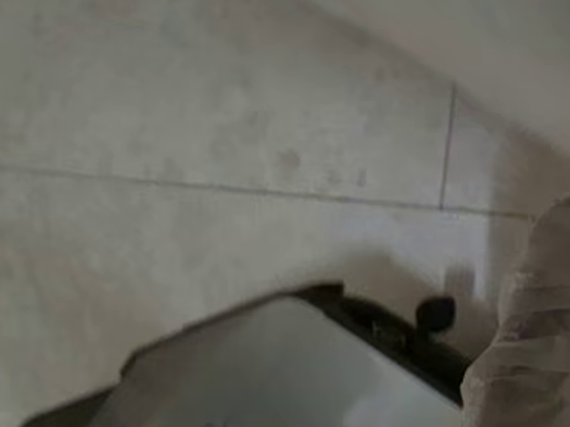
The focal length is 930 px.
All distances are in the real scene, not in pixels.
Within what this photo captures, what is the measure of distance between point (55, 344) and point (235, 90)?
34.0cm

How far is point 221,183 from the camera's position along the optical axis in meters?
0.930

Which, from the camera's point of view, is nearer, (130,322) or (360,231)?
(360,231)

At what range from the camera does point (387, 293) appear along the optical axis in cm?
80.4

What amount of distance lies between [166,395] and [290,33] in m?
0.397

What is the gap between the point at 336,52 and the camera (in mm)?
854

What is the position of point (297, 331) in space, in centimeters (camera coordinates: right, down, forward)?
(0.8, 6.8, 54.8)

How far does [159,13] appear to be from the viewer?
0.992 meters

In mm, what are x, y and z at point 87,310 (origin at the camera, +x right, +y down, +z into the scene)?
(-193, 101, 1029)

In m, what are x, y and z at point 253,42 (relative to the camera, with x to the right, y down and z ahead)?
(-0.025, -0.158, 0.916)

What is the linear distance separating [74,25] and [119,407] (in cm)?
53.5

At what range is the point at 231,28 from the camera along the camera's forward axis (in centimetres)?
93.2

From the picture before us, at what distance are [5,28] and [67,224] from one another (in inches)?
9.44

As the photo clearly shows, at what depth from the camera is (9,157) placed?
1.119m

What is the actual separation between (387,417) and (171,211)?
499 mm

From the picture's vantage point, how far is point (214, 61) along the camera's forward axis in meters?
0.943

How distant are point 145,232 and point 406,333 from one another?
476mm

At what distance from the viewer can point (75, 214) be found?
1.049 metres

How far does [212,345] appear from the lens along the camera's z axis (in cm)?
60.0

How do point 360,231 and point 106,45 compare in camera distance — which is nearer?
point 360,231
